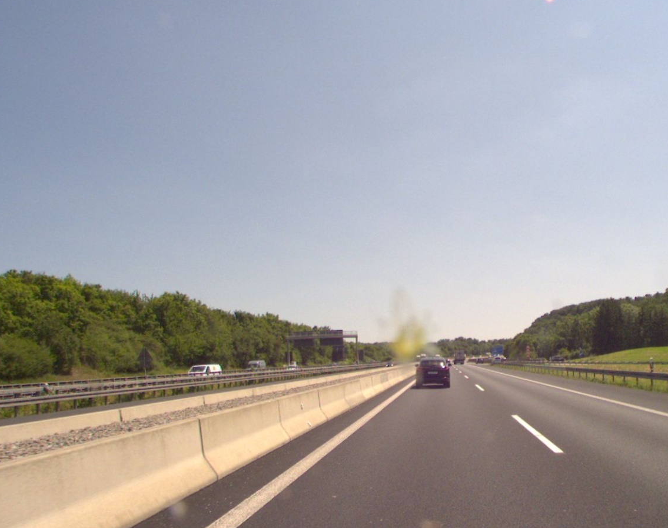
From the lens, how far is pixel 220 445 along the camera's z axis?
8071 mm

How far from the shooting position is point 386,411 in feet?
53.0

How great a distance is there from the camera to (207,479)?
281 inches

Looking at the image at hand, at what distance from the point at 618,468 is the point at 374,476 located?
10.7 feet

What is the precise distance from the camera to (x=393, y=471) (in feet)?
23.9

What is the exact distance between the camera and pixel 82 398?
102 ft

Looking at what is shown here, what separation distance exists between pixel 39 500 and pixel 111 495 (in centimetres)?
89

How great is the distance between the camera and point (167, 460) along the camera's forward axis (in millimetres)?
6603

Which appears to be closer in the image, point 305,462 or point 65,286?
point 305,462

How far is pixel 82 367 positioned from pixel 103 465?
2753 inches

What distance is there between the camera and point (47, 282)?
70712 millimetres

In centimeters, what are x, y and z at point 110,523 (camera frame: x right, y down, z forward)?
(-192, 227, 517)

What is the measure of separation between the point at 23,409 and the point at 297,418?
2368 cm

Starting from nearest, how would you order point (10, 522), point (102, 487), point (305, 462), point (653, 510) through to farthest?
1. point (10, 522)
2. point (653, 510)
3. point (102, 487)
4. point (305, 462)

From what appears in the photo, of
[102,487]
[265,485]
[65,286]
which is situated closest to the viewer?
[102,487]

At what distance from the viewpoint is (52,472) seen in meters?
4.82

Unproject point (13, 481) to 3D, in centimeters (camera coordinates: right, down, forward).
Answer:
(-229, 160, 447)

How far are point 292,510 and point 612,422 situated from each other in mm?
8675

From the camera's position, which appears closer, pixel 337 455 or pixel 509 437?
pixel 337 455

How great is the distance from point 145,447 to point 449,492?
328 cm

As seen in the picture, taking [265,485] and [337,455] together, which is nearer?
[265,485]

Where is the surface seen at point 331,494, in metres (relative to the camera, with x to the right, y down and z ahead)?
(-0.01, 2.53, 6.16)

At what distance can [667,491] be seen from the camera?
17.6 ft
